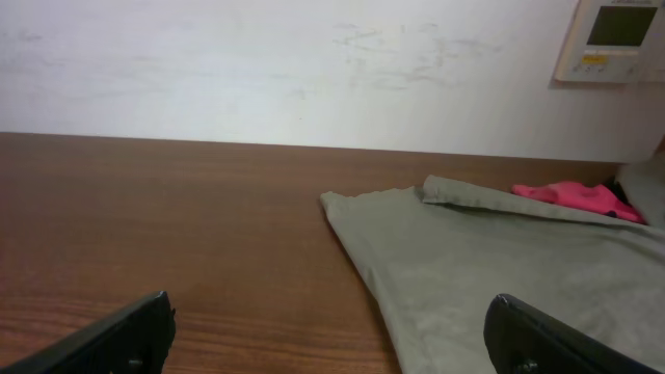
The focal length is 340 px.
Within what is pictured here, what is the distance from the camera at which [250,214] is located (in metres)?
0.437

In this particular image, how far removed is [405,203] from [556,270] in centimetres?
18.9

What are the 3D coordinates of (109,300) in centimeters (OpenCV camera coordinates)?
(-20.2, 10.6, 30.7)

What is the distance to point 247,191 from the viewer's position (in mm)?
486

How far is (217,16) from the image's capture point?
1.753ft

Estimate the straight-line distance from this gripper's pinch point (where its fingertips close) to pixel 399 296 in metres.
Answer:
0.248

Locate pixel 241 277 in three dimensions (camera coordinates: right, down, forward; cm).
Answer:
(-8.8, 9.3, 33.8)

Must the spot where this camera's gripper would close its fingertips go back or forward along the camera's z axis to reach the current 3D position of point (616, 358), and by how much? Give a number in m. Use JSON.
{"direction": "back", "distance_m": 0.035}

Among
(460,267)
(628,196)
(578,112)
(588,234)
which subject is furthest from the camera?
(578,112)

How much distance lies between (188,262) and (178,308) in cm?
6.1

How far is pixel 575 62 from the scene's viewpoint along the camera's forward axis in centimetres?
53.4

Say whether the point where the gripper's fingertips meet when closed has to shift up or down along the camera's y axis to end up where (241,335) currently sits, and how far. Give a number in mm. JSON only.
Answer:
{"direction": "down", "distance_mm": 90}

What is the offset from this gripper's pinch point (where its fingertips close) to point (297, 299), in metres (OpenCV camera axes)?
(-0.030, 0.072, 0.222)

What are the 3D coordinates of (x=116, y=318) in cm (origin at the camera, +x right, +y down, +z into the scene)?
(-4.6, 2.9, 7.3)

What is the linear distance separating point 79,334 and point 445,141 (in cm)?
62.1

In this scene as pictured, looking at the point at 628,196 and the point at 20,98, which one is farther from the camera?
the point at 20,98

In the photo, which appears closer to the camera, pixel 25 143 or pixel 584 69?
pixel 584 69

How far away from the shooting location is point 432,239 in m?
0.402

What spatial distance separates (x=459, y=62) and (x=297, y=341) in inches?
19.39

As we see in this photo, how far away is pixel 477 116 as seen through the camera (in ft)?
1.947

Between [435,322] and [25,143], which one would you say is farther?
[25,143]

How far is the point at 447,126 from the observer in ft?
1.984

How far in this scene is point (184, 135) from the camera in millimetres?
634

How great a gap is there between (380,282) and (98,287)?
0.899 feet

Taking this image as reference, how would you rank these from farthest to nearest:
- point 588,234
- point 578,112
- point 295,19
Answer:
point 578,112 → point 295,19 → point 588,234

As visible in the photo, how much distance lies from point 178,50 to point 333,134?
0.977ft

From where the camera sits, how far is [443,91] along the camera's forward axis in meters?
0.576
